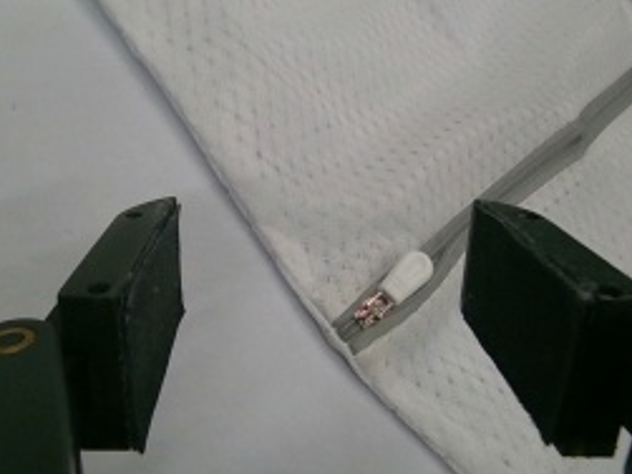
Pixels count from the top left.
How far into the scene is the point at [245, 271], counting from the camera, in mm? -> 161 mm
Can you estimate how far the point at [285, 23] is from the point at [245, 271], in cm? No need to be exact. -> 10 cm
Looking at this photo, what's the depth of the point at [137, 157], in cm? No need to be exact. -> 16 cm
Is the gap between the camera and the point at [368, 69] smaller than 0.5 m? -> yes
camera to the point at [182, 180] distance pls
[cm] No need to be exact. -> 16 cm
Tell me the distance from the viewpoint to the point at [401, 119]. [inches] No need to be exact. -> 8 in
